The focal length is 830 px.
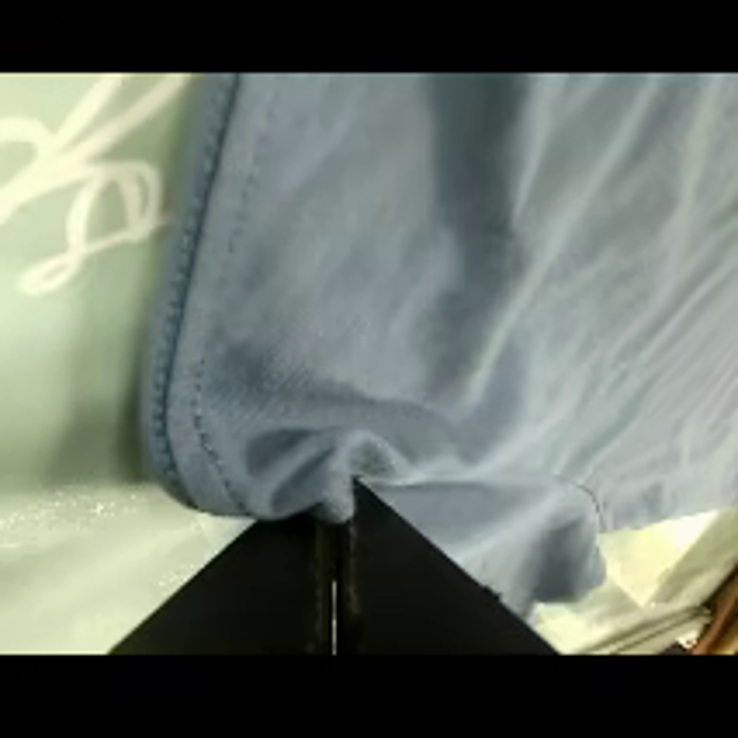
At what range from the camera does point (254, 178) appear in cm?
12.1

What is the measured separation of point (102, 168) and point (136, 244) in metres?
0.013

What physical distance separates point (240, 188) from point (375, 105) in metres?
0.025

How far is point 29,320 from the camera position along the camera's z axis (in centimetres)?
11.2

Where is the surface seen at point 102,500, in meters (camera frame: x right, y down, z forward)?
(-0.046, 0.023, 0.144)

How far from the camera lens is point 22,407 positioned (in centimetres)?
12.0

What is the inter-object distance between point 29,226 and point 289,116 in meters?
0.039

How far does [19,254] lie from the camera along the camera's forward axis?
4.14 inches

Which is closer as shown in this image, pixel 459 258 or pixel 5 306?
pixel 5 306

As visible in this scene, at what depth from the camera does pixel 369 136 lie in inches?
5.12

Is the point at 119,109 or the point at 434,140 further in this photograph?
the point at 434,140

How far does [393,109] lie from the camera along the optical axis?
130 mm

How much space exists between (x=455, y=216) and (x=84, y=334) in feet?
0.236

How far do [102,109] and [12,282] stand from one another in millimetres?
25

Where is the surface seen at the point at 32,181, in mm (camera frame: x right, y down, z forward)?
(-41, -23, 100)

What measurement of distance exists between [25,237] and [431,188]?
72 mm

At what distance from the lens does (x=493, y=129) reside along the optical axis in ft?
0.481

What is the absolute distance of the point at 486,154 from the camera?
150 millimetres

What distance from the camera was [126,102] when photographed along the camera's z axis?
10.2 centimetres

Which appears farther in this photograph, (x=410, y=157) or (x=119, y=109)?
(x=410, y=157)

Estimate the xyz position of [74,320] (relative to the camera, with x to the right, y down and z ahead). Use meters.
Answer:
(-0.042, -0.007, 0.117)
